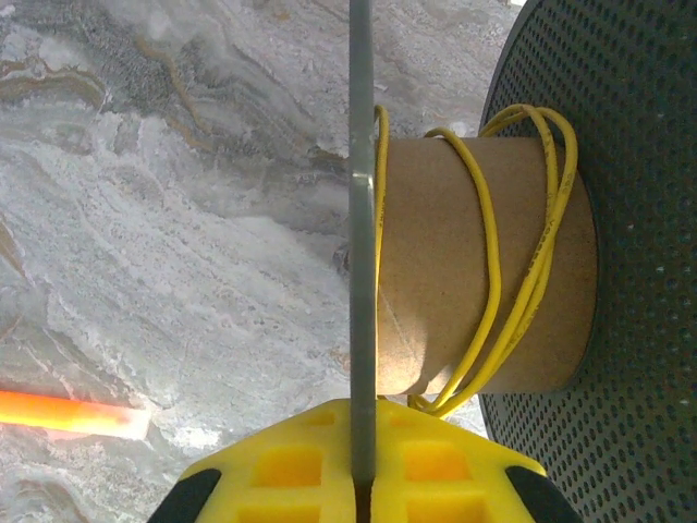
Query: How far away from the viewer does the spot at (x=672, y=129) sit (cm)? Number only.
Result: 8.7
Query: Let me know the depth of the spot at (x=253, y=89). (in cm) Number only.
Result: 23.9
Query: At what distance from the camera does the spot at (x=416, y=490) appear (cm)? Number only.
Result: 5.9
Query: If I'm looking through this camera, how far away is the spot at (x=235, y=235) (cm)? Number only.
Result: 24.4
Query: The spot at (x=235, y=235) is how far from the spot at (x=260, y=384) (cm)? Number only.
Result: 8.8
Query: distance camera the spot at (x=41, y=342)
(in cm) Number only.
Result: 23.2
